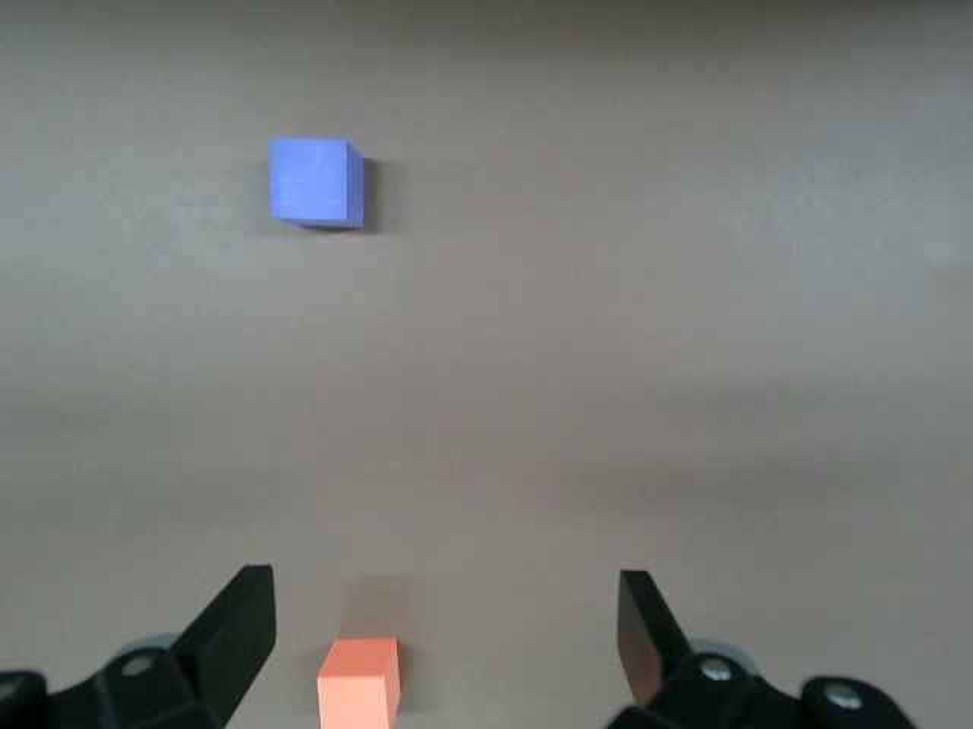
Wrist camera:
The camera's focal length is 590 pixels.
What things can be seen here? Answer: A blue block, an orange block, two black gripper fingers and a plain grey surface.
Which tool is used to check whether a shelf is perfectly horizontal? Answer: A spirit level
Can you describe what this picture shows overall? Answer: Two small blocks, one blue and one orange, sit well apart on a plain grey surface. The two black fingers of a gripper reach in from the bottom corners, and the orange block is in the space between them, nearer the left finger. The rest of the surface is bare.
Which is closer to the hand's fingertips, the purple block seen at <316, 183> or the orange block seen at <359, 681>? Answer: purple block
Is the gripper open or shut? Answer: Open
